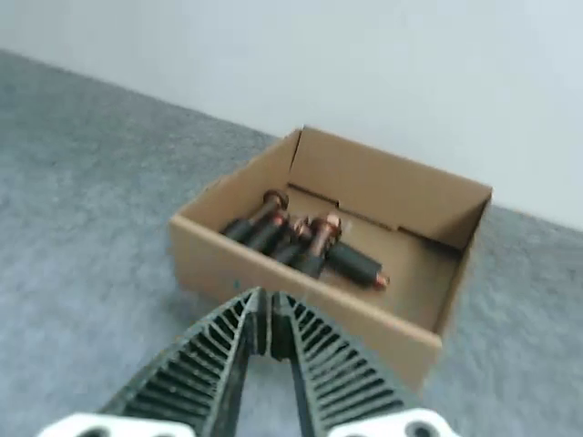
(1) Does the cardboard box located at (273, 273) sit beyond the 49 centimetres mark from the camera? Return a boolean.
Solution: False
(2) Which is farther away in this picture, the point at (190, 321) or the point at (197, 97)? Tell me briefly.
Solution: That's the point at (197, 97).
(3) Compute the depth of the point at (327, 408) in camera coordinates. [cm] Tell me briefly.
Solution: Close to 8.2 centimetres.
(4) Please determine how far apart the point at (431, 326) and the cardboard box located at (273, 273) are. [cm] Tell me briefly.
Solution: Just about 10.9 centimetres.
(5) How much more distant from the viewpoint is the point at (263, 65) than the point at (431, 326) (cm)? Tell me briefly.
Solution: Just about 14.4 centimetres.
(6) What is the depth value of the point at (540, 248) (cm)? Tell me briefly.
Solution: The camera is 32.5 centimetres from the point at (540, 248).
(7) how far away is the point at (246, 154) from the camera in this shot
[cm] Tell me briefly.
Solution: It's about 38.8 centimetres away.
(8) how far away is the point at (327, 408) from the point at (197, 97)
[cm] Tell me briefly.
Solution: That's roughly 41.4 centimetres.
